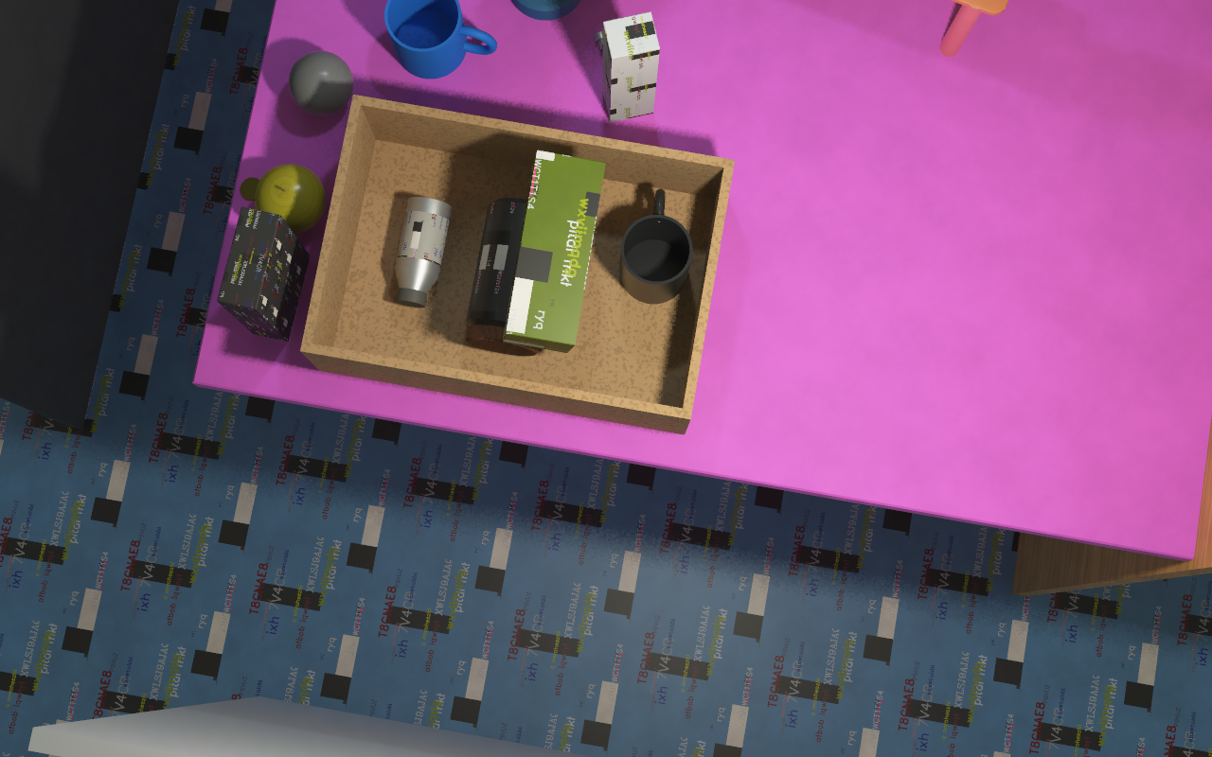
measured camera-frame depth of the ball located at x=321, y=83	1.8m
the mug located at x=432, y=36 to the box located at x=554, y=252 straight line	0.4m
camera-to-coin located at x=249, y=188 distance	1.8m
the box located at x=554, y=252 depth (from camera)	1.6m
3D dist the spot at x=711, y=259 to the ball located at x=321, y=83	0.4m
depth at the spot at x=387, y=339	1.8m
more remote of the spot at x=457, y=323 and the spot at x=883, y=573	The spot at x=883, y=573
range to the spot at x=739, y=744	2.5m
